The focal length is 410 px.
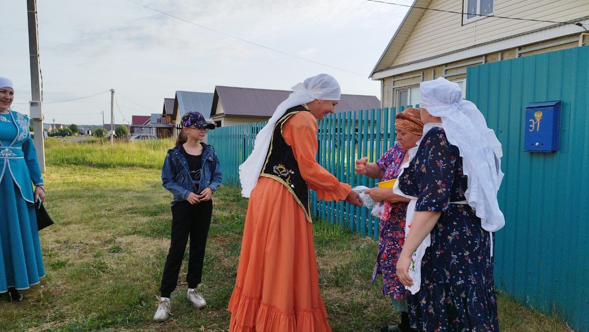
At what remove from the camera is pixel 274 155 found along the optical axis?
2.83 metres

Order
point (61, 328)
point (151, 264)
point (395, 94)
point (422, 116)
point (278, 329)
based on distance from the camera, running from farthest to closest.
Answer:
point (395, 94) → point (151, 264) → point (61, 328) → point (278, 329) → point (422, 116)

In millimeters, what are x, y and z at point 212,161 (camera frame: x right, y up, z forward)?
(-763, 44, 3808)

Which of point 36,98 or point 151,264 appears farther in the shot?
point 36,98

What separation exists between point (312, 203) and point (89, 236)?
12.3ft

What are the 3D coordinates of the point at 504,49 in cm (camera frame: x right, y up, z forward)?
(558, 308, 1080)

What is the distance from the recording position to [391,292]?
2.90 metres

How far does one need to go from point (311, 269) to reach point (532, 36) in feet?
32.8

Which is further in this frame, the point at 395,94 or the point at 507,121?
the point at 395,94

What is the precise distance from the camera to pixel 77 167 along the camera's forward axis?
659 inches

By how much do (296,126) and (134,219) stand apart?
227 inches

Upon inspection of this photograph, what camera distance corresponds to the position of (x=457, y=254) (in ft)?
6.60

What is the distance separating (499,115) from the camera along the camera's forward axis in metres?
3.72

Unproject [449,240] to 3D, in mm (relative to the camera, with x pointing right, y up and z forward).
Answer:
(778, -374, 2033)

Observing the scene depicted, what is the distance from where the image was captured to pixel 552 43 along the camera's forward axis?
979 cm

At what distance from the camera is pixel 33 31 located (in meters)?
12.0

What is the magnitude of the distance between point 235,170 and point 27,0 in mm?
7791

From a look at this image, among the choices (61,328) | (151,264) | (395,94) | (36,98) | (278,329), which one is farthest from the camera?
(395,94)

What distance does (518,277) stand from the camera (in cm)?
355

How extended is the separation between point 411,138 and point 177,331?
2.42 meters

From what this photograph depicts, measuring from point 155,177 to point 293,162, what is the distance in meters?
12.7

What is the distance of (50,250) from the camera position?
18.2ft

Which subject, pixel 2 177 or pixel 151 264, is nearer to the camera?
pixel 2 177
